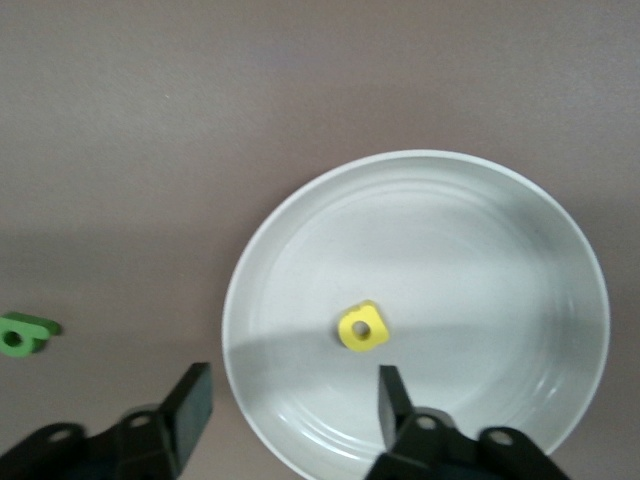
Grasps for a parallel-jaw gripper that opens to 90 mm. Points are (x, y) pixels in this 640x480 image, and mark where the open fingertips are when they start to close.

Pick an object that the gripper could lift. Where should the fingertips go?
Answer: [[321, 332], [404, 320]]

